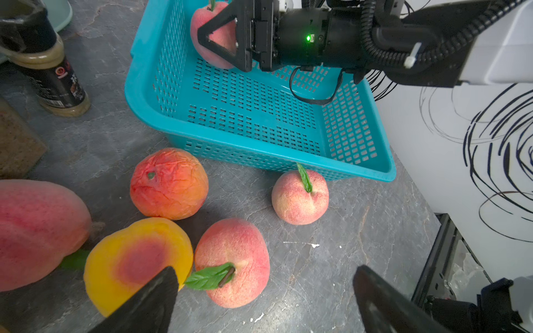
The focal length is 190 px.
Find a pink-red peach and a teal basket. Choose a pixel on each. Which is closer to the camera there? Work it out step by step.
Pink-red peach: at (300, 207), depth: about 23.3 cm
Teal basket: at (232, 116), depth: about 31.3 cm
Comparison: 23.3 < 31.3
Closer to the camera: pink-red peach
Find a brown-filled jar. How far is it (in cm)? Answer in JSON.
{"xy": [43, 63], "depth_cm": 15.5}
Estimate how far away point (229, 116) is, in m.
0.311
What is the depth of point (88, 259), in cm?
13.9
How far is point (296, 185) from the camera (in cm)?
24.0
